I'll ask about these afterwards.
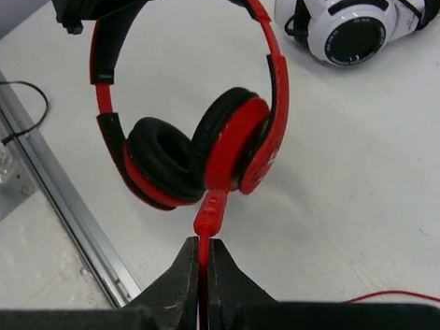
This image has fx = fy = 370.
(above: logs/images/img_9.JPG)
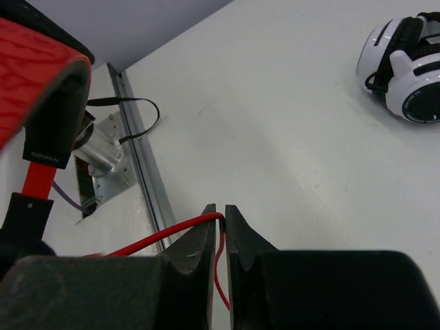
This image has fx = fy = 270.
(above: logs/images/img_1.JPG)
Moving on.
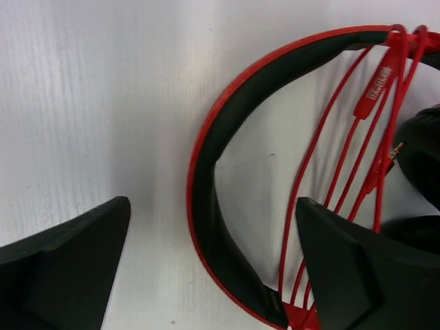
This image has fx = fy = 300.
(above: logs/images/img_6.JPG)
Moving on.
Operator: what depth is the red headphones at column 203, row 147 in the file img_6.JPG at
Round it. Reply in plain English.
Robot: Looking through the camera, the red headphones at column 203, row 147 in the file img_6.JPG is about 14 centimeters away.
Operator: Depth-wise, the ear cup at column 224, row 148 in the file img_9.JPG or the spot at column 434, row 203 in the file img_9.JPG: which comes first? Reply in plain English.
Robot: The ear cup at column 224, row 148 in the file img_9.JPG and the spot at column 434, row 203 in the file img_9.JPG differ in depth, and the closer of them is the ear cup at column 224, row 148 in the file img_9.JPG.
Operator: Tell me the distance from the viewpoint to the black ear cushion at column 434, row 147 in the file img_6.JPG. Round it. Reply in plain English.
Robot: Along the camera's viewing axis, the black ear cushion at column 434, row 147 in the file img_6.JPG is 15 centimeters out.
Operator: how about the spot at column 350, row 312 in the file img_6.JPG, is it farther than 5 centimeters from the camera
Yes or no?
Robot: Yes
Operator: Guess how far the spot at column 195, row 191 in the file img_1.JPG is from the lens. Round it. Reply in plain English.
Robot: The spot at column 195, row 191 in the file img_1.JPG lies at roughly 43 centimeters from the camera.
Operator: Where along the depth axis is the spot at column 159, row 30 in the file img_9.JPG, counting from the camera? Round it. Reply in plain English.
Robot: Looking through the camera, the spot at column 159, row 30 in the file img_9.JPG is about 58 centimeters away.
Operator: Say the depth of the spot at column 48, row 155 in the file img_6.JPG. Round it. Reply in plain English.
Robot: From where the picture was taken, the spot at column 48, row 155 in the file img_6.JPG is about 16 centimeters away.
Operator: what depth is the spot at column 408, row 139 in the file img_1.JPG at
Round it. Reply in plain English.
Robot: The camera depth at the spot at column 408, row 139 in the file img_1.JPG is 36 centimeters.
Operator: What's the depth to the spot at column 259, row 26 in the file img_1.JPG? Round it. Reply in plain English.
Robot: Relative to the camera, the spot at column 259, row 26 in the file img_1.JPG sits at a depth of 56 centimeters.
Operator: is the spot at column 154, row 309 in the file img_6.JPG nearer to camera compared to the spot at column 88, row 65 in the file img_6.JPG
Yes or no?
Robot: No
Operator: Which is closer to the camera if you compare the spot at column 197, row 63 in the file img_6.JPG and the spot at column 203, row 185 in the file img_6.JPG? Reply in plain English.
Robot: Comparing the spot at column 197, row 63 in the file img_6.JPG and the spot at column 203, row 185 in the file img_6.JPG, the smaller distance from the camera belongs to the spot at column 203, row 185 in the file img_6.JPG.
